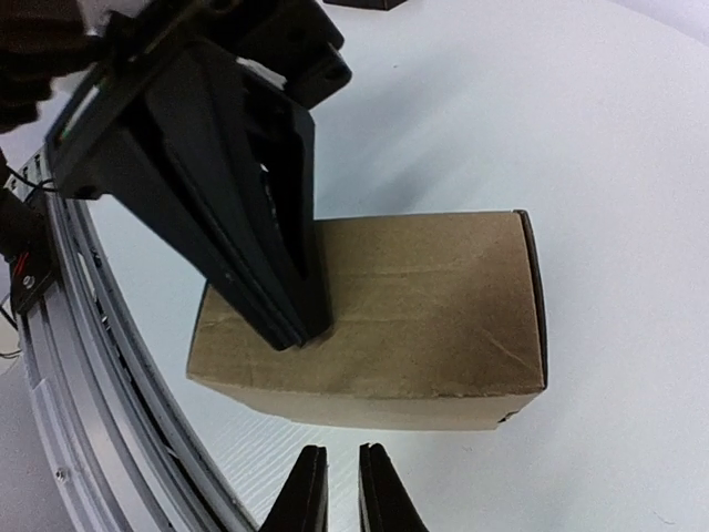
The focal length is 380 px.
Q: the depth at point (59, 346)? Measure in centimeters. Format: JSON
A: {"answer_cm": 24.9}
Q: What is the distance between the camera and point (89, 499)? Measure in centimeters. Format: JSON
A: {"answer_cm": 17.8}
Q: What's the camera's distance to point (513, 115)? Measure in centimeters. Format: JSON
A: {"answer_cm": 27.7}
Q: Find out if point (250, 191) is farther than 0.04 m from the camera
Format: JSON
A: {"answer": true}
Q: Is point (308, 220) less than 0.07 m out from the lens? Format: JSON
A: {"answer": false}
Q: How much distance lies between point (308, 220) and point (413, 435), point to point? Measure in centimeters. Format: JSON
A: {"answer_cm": 12.8}
